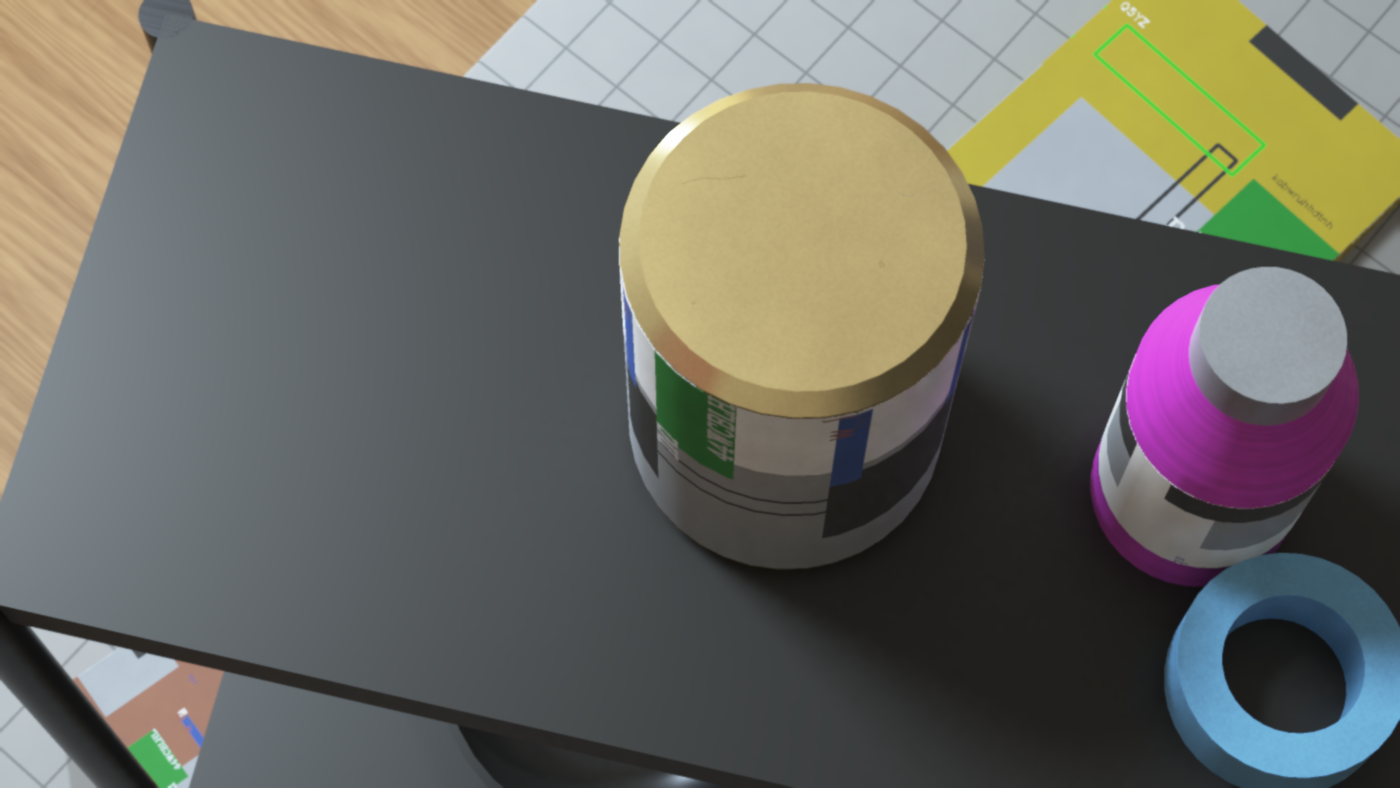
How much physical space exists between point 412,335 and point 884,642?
13.6 centimetres

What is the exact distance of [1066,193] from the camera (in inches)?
50.72

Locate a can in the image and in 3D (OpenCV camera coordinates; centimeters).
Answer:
[795, 320], at (1.9, -1.5, 55.4)

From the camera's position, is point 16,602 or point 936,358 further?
point 16,602

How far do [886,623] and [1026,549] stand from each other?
3.8 centimetres

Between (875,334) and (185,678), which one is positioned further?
(185,678)

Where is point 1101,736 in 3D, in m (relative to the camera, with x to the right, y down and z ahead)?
(0.092, 0.078, 0.637)

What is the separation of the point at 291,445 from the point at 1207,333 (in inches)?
8.77

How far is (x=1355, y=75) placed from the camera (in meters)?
1.330

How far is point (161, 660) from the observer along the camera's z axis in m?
1.199

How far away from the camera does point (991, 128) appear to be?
130.0cm

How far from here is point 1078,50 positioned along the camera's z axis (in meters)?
1.315

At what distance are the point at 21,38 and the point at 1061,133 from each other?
0.979 meters

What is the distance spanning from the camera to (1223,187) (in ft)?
4.231

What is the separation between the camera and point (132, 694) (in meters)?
1.193

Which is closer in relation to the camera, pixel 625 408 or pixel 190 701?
pixel 625 408

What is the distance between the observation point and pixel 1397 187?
1.290 metres

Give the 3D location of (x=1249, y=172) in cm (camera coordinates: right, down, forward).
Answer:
(25.5, -10.3, 129.2)
